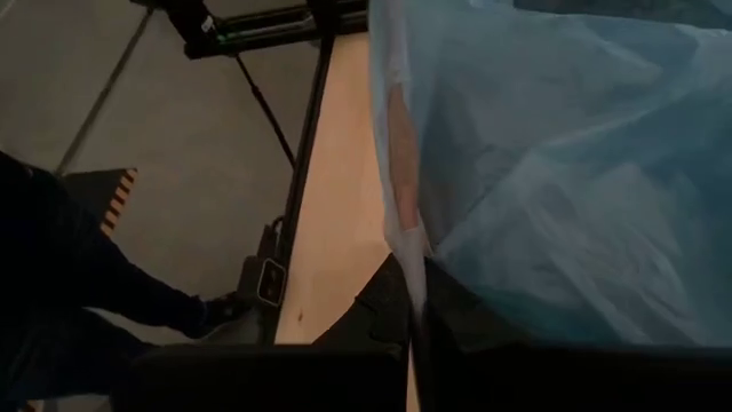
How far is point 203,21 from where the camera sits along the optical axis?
0.56 m

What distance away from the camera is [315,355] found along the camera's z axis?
0.113ft

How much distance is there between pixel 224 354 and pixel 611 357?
0.120ft

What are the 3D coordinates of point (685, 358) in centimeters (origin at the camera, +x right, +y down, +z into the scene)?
(2.9, 1.4, 3.4)

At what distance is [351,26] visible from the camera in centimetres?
59.1

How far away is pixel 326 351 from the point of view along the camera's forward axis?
0.110 feet

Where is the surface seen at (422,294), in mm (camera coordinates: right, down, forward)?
(11, 19, 80)

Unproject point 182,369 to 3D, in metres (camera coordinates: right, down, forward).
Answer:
(-0.018, 0.015, 0.034)

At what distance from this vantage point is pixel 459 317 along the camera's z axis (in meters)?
0.07

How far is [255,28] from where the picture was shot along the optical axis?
592 mm

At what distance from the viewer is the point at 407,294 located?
0.08m

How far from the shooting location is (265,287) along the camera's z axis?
14.02 inches

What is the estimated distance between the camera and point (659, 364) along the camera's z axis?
33 millimetres
